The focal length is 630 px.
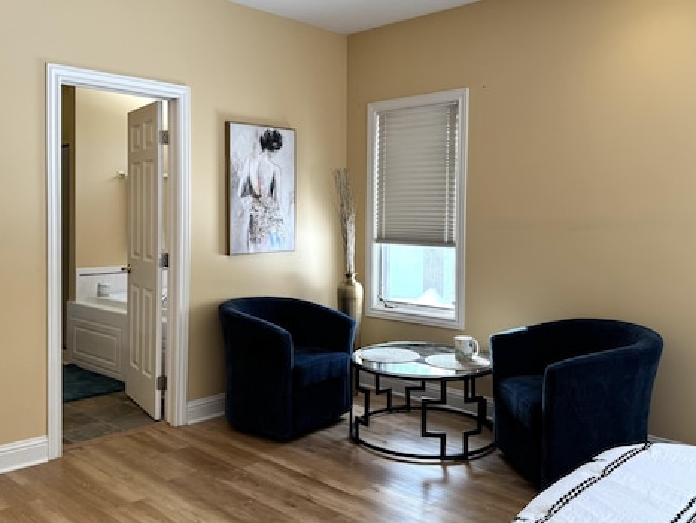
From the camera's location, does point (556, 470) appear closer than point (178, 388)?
Yes

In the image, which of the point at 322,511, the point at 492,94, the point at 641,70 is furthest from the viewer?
the point at 492,94

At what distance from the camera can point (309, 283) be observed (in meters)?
4.86

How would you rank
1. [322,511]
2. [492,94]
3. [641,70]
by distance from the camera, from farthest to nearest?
[492,94], [641,70], [322,511]

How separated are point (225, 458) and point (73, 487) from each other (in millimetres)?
798

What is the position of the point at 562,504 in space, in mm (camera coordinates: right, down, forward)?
(528, 596, 1588)

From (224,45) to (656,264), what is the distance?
3.01 m

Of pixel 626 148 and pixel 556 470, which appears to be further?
pixel 626 148

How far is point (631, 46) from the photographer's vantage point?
354 cm

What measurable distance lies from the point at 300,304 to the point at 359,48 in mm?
2121

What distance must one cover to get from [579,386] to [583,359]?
13 centimetres

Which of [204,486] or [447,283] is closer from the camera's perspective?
[204,486]

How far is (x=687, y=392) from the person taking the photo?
11.3ft

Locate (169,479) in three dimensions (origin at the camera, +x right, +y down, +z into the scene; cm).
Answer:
(-93, 112, 330)

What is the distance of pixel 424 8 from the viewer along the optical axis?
430 cm

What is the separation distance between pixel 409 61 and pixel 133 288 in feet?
8.56

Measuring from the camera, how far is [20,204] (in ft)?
10.8

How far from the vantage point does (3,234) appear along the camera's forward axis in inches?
127

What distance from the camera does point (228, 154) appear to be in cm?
420

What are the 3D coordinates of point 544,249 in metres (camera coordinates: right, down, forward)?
(1.24, -0.08, 3.96)

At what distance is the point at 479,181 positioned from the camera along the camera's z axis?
424cm

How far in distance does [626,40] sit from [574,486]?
9.20ft

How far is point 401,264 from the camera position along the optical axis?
16.0 feet
